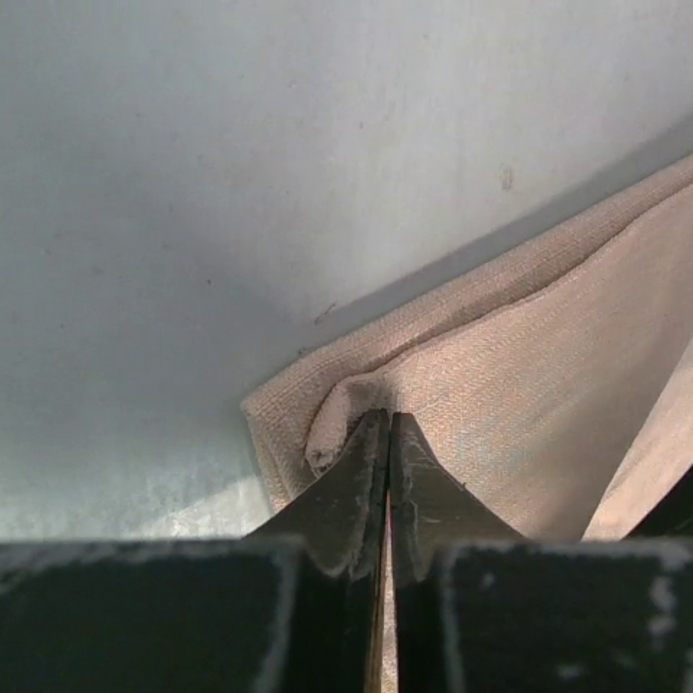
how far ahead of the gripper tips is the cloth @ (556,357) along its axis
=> Approximately 3 centimetres.
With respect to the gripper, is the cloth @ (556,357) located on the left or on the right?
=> Looks like right.
